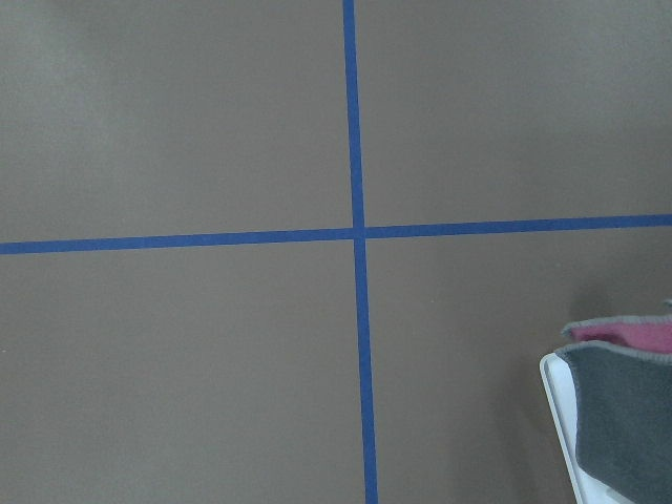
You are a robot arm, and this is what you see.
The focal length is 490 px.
**Question:** From where this photo was taken, how far away is the surface at 610,256 in centimeters?
**Answer:** Approximately 41 centimeters.

**Question:** Give me the depth of the surface at 313,267. Use centimeters.
**Answer:** 42 centimeters or so.

**Question:** Find the distance between the surface at 242,311 and the camera. Use centimeters.
**Answer:** About 42 centimeters.

**Question:** What's the camera depth reading for the surface at 267,442 in centimeters?
**Answer:** The surface at 267,442 sits about 41 centimeters away.

**Question:** is the camera less than 100 centimeters away from the surface at 166,45
Reply YES or NO.
**Answer:** YES

